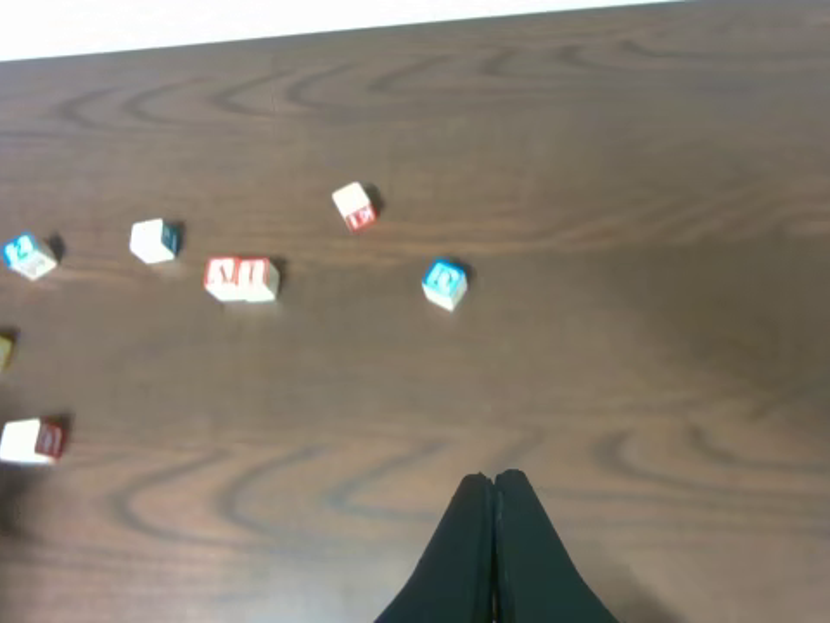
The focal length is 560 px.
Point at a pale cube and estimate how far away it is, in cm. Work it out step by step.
Pixel: (154, 236)
Opposite edges: (151, 220), (158, 262)
Size in pixels = √((158 − 151)² + (262 − 220)²) = 43 px
Real size ≈ 4.3 cm
Depth = focal length × real size / size in pixels = 560 × 4.3 / 43 = 56.0 cm
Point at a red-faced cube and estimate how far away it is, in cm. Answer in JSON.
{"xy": [350, 198], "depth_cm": 56.2}
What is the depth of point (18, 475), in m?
0.499
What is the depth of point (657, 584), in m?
0.429
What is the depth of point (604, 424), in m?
0.481
